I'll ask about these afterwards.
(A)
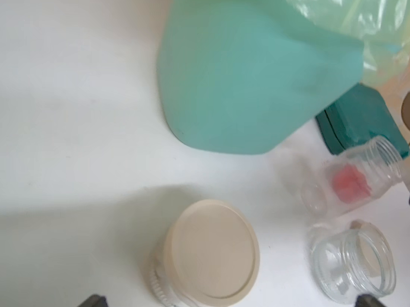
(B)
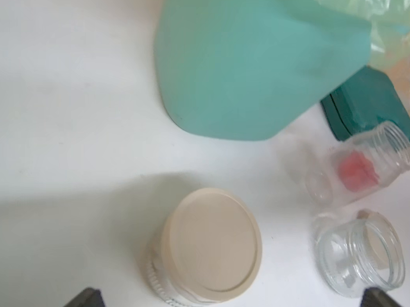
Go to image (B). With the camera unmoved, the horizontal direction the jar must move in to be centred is left.
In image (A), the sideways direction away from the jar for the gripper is left.
